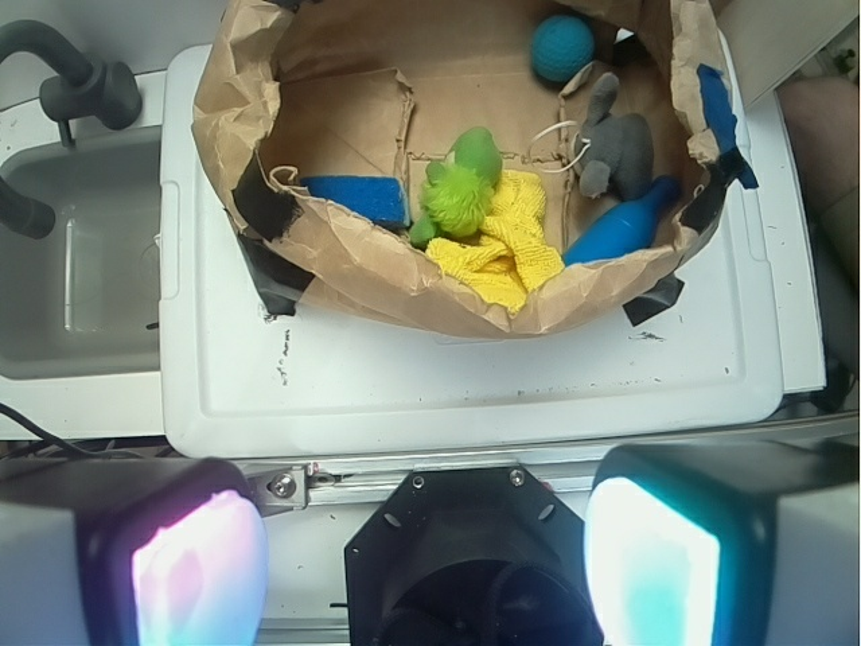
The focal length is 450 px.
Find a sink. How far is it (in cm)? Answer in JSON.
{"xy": [73, 264], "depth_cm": 38.3}
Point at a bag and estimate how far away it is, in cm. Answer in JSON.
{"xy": [350, 264], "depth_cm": 17.3}
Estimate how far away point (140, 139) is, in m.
0.328
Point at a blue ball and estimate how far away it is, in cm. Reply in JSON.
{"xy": [563, 50], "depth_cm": 26.4}
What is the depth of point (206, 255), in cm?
30.1
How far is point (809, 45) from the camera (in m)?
0.220
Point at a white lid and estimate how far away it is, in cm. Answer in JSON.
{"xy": [470, 385], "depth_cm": 28.7}
